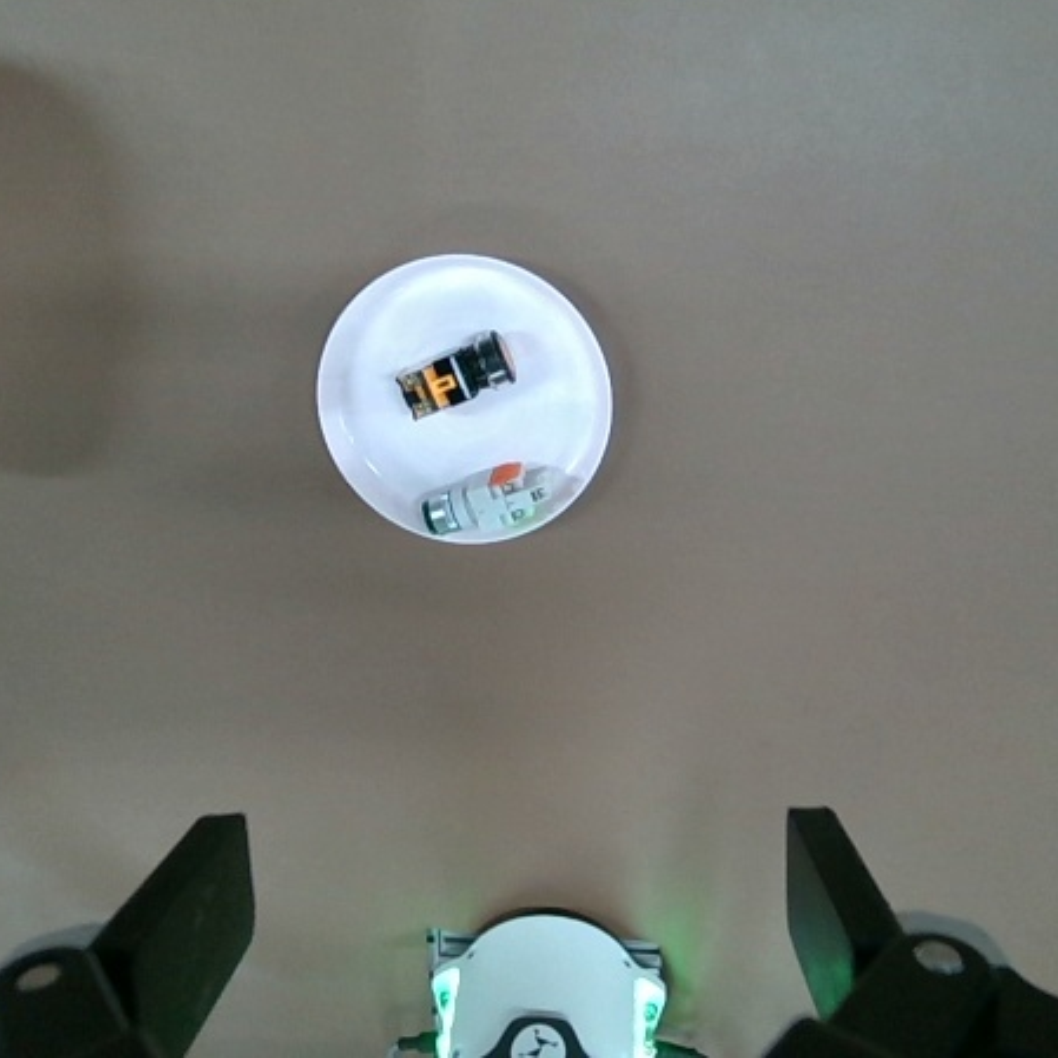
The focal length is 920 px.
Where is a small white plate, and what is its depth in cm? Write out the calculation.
Pixel: (422, 309)
Endpoints: (359, 293), (569, 503)
Size in pixels = sqrt((569 - 359)^2 + (503 - 293)^2) = 297 px
True size: about 18.3 cm
Distance = focal length * true size / size in pixels = 920 * 18.3 / 297 = 56.7 cm
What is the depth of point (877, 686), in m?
0.641
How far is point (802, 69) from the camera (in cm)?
51.5
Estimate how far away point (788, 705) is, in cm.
64.9
